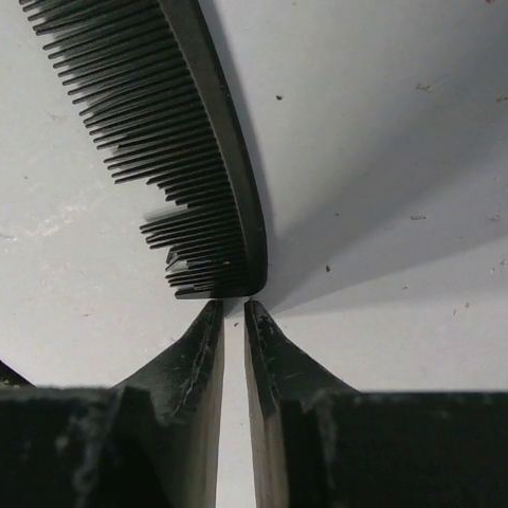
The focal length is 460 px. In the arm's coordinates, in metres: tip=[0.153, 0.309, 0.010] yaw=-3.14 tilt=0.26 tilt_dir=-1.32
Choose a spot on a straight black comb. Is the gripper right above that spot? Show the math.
Straight black comb: pixel (130, 50)
Spot straight below the gripper: (233, 307)
Offset right in the image ≈ -0.022 m
Offset up in the image ≈ 0.079 m
Image right, in the arm's axes = (cos(yaw), sin(yaw)) = (cos(-3.14), sin(-3.14)) = (-1.000, -0.002)
Image up, in the arm's axes = (-sin(yaw), cos(yaw)) = (0.002, -1.000)
Move = offset right × image right + offset up × image up = -0.022 × (-1.000, -0.002) + 0.079 × (0.002, -1.000) = (0.022, -0.079) m
Goal = tip + move = (0.153, 0.309) + (0.022, -0.079) = (0.175, 0.230) m
Length of the move = √(0.022² + (-0.079)²) = 0.082 m
Lined up (within 0.02 m)? 0.082 ≥ 0.02, so no
